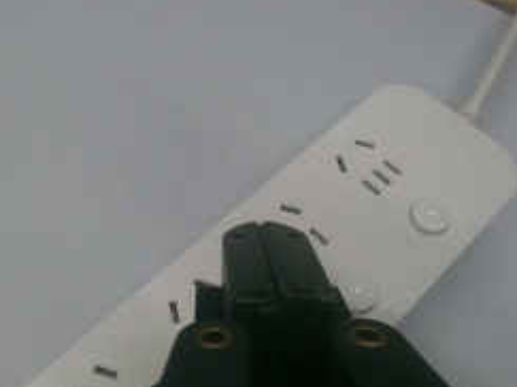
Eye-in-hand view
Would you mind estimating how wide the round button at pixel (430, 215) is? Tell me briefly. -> 14 millimeters
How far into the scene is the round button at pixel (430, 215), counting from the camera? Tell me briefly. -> Estimated at 164 millimeters.
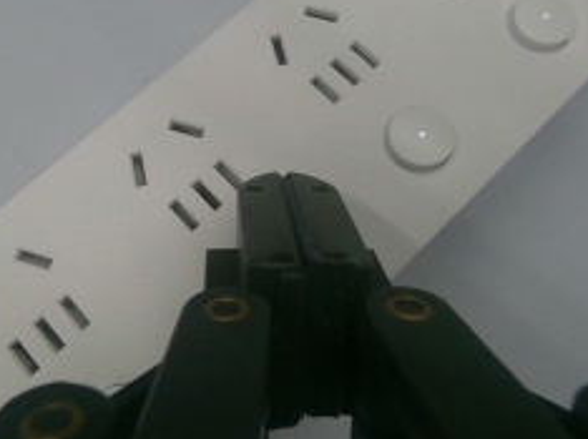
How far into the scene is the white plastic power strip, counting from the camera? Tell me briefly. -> Estimated at 122 millimeters.
